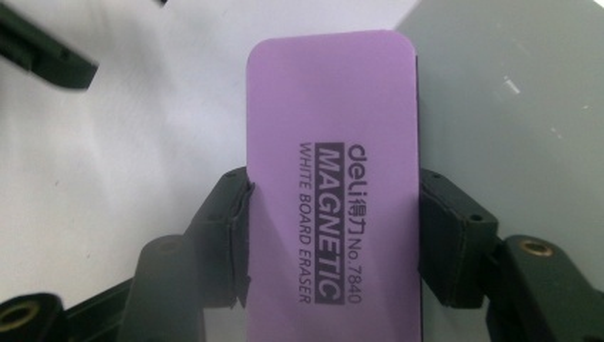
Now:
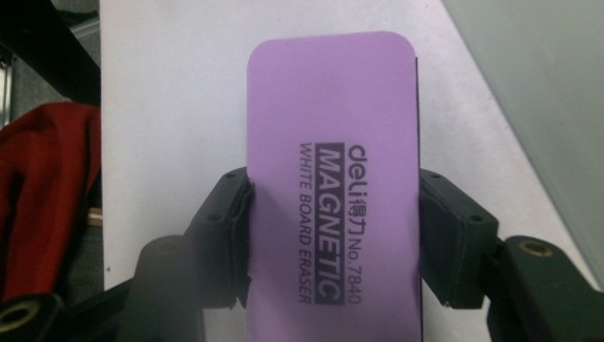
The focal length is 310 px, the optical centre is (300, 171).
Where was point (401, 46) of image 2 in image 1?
moved
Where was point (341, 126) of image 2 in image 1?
moved
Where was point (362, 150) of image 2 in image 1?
moved
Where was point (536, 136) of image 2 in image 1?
out of view
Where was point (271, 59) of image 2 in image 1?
moved
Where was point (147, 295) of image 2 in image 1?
on the gripper
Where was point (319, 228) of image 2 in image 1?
moved
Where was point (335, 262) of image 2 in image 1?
moved
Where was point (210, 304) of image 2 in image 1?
on the gripper
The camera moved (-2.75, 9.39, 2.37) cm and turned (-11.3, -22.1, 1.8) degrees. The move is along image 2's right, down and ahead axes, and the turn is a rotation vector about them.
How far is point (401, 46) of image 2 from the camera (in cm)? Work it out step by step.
Match in image 1: it moved, so can't triangulate
Depth ≈ 8.6 cm
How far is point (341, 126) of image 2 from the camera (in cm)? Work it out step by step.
Match in image 1: it moved, so can't triangulate
Depth ≈ 8.8 cm
